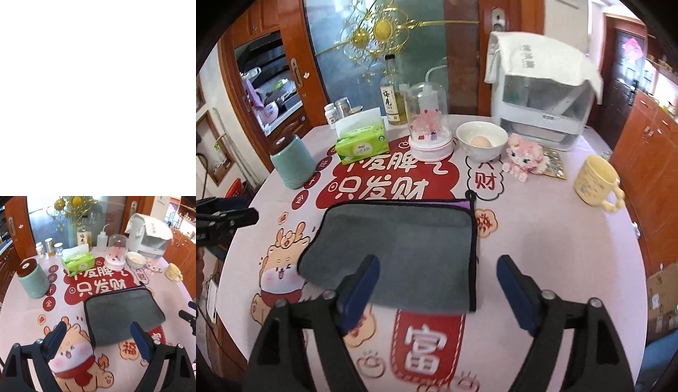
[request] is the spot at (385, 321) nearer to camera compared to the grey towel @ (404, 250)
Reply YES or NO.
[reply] YES
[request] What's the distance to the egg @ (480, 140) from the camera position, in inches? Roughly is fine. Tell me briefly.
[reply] It's 15 in away.
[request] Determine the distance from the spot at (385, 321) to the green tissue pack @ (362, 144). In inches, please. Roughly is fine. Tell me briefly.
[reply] Somewhere around 15 in.
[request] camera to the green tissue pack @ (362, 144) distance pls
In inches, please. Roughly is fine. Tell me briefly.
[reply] The depth is 16 in.
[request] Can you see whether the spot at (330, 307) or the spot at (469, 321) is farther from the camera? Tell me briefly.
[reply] The spot at (469, 321) is further.
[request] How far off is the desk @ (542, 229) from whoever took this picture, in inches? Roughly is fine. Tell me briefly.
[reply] 11 in or so.
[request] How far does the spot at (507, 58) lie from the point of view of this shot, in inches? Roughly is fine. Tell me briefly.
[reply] Approximately 10 in.
